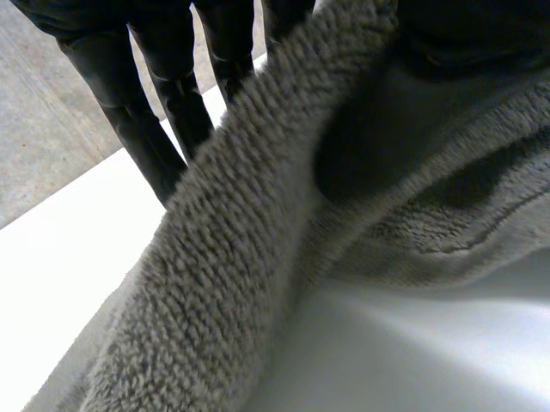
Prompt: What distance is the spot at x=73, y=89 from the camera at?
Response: 565mm or so.

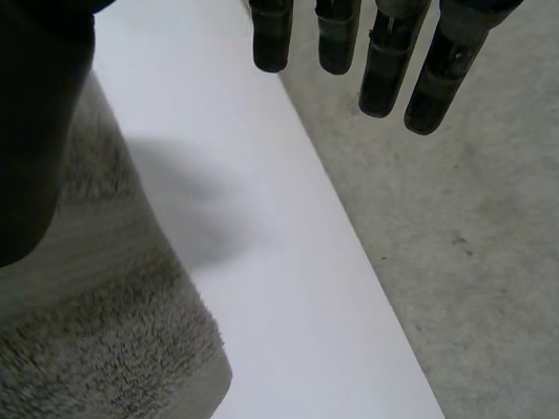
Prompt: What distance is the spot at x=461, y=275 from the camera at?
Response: 492mm or so.

